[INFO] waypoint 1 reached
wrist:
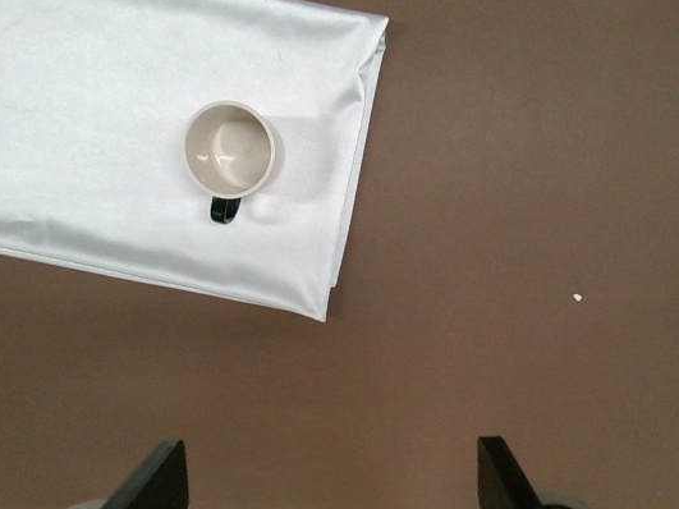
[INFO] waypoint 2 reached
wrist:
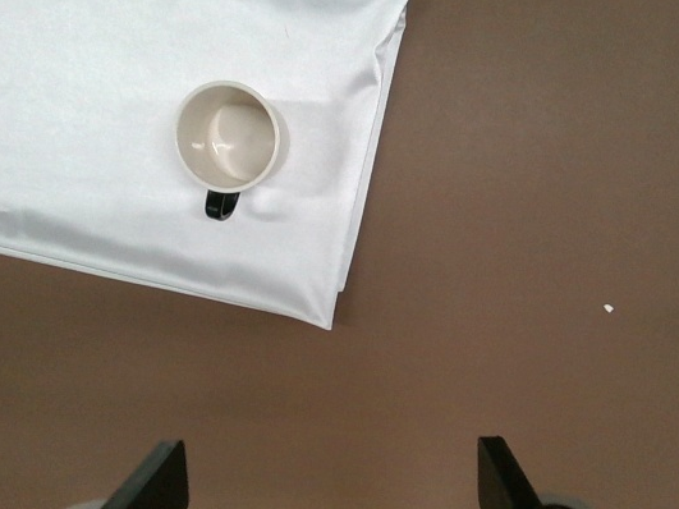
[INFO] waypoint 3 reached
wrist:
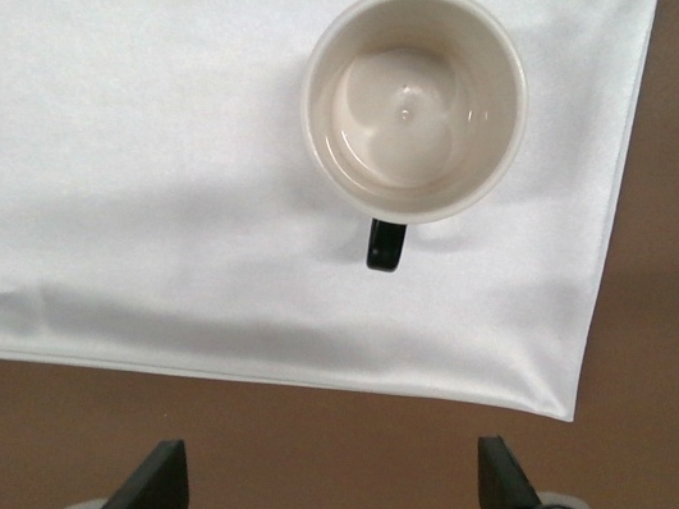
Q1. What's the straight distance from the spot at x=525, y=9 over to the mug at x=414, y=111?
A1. 0.080m

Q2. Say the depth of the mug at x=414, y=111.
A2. 0.287m

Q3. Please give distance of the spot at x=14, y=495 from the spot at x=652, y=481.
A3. 0.466m

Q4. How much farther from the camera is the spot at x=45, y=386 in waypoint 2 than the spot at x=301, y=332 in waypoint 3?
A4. 0.272m

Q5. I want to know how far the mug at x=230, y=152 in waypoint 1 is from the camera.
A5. 0.586m

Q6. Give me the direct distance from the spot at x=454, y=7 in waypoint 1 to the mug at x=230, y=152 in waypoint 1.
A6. 0.300m

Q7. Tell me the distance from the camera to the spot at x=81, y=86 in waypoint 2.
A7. 0.526m

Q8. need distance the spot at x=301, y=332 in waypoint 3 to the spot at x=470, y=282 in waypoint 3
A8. 0.112m

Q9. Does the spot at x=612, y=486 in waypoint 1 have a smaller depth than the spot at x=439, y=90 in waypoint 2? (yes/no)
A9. no

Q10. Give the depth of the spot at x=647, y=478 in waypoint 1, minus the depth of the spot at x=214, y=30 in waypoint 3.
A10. 0.320m

